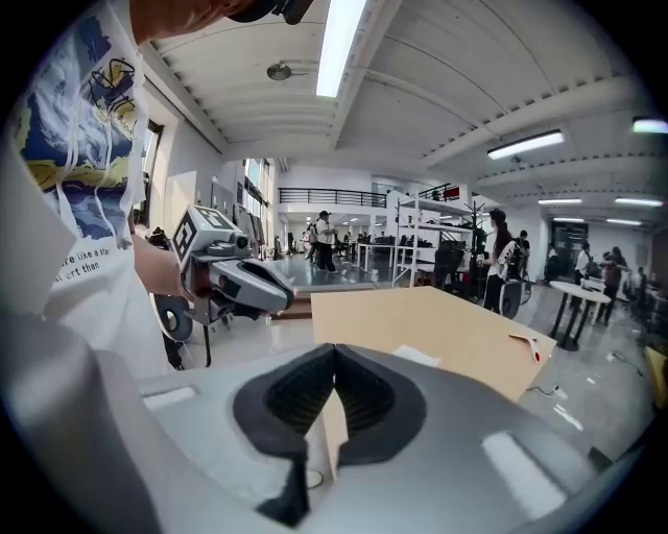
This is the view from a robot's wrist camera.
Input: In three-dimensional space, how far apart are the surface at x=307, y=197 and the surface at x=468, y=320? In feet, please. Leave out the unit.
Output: 17.0
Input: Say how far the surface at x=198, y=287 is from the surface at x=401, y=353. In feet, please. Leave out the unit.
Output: 1.4
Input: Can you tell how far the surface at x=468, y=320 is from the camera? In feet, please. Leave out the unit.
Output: 2.1
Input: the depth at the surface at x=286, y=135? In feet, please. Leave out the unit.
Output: 6.9
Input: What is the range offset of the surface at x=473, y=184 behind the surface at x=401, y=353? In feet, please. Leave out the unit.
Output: 8.4
